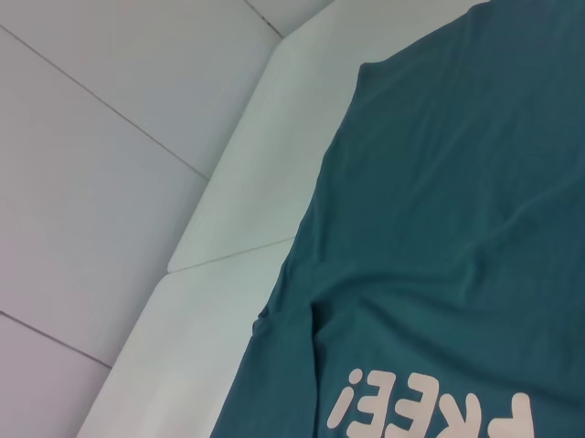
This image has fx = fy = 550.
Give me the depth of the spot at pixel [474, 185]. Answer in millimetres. About 468 mm.
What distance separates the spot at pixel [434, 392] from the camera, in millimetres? Depth: 381 mm.
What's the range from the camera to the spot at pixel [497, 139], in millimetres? It's about 480 mm away.
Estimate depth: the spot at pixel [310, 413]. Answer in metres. The spot at pixel [310, 413] sits about 0.461 m away.
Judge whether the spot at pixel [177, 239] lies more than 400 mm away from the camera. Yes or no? Yes.
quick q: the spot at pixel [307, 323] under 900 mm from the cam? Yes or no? Yes.
